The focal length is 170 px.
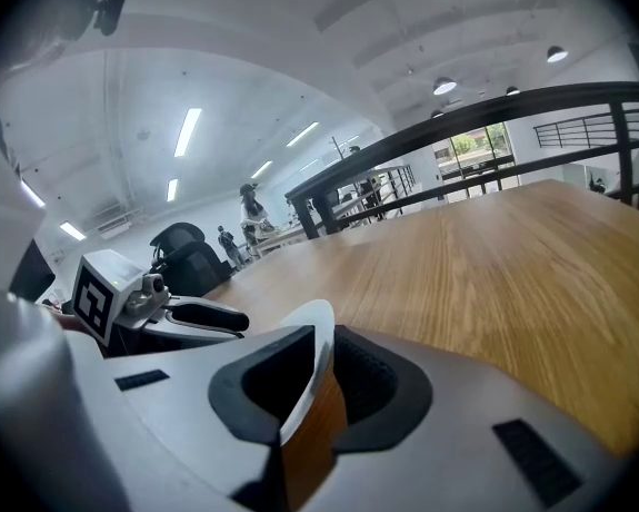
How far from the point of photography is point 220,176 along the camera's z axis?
4.801 m

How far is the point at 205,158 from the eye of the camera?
3680mm

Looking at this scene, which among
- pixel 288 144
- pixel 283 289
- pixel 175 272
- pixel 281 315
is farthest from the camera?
pixel 288 144

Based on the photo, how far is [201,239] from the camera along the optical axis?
752mm

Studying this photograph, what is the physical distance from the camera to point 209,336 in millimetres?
139

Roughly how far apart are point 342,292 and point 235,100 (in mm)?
4259

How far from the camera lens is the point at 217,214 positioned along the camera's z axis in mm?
5206

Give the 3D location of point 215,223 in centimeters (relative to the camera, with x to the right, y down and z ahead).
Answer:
(-355.2, -107.6, 514.6)

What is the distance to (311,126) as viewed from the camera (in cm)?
373.1

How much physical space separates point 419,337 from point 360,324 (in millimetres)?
69

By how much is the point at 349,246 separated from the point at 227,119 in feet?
14.616

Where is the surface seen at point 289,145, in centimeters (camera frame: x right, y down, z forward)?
(-93.2, -336.4, 450.7)

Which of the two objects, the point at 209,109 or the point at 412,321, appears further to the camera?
the point at 209,109

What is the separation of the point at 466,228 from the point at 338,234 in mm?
450

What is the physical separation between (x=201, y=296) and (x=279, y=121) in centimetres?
521.0

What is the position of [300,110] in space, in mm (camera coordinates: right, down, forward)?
(-565, -4165, 3881)

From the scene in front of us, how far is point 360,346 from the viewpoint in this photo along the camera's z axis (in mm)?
84

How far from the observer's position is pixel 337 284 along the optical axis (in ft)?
0.993

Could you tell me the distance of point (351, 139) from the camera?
15.100 feet

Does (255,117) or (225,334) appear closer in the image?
(225,334)

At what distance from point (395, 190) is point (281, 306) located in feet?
10.520

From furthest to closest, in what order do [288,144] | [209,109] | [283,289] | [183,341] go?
[288,144] → [209,109] → [283,289] → [183,341]

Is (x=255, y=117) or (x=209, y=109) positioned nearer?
(x=209, y=109)
